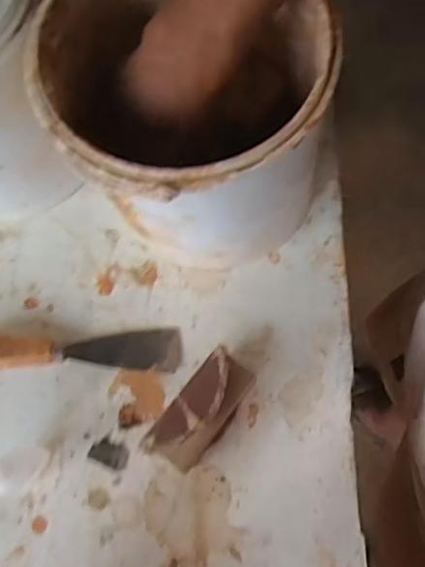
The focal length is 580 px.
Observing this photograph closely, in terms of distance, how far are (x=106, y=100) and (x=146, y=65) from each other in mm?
119

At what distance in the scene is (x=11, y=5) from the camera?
0.350m

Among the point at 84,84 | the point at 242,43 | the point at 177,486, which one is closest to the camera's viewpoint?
the point at 242,43

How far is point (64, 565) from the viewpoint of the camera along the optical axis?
1.479ft

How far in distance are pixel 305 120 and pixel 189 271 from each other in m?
0.209

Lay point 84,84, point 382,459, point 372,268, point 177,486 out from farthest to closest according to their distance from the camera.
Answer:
point 372,268 > point 382,459 > point 177,486 > point 84,84

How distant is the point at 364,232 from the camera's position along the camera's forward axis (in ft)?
4.654

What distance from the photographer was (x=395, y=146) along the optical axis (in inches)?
54.34

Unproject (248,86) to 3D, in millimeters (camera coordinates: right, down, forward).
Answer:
(27, -152, 433)

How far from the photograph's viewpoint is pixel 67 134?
0.320 metres

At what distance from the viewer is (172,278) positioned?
494 millimetres

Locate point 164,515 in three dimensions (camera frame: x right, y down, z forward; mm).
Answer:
(-33, 166, 451)

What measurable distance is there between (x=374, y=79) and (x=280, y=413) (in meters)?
1.077

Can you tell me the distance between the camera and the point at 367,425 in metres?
1.241

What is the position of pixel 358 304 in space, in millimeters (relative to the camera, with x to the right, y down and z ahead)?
(364, 50, 1427)

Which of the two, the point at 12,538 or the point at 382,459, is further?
the point at 382,459

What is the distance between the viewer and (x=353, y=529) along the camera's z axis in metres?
0.434

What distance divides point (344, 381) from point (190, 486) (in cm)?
13.9

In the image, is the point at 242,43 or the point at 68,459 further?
the point at 68,459

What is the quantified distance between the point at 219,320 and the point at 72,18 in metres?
0.250

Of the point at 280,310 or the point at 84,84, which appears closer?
the point at 84,84

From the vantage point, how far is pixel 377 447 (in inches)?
48.38

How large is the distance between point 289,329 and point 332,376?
0.161 ft
